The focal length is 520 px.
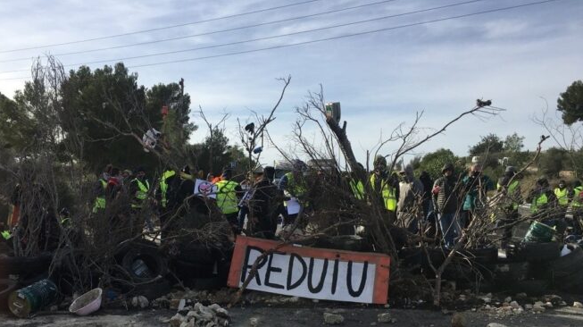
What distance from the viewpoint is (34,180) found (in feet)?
22.3

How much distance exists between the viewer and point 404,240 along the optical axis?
21.2 feet

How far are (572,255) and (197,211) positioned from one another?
5.05 meters

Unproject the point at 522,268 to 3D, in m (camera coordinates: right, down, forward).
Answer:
(2.87, 1.30, 6.41)

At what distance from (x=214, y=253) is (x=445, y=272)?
293 centimetres

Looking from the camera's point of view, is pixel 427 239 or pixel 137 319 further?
pixel 427 239

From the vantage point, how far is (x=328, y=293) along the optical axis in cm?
604

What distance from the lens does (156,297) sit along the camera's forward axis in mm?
6210

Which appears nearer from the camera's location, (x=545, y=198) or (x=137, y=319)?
(x=137, y=319)

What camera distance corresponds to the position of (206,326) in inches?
200

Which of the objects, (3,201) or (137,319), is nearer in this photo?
(137,319)

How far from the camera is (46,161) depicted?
672 centimetres

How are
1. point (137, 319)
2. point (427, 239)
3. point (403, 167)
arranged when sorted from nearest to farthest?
point (137, 319) < point (427, 239) < point (403, 167)

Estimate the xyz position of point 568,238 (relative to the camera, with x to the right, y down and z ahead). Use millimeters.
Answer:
(4578, 1248, 8559)

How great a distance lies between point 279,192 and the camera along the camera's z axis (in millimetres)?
7890

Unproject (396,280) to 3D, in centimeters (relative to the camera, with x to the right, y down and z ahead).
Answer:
(124, 137, 608)

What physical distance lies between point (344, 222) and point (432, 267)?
116 centimetres

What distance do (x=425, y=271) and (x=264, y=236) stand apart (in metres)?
2.17

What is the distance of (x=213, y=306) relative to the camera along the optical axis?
540cm

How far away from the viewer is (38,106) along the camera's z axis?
7930mm

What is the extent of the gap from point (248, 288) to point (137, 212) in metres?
1.84

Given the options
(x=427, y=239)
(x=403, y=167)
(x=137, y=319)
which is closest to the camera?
(x=137, y=319)

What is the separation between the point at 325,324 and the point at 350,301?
71 centimetres
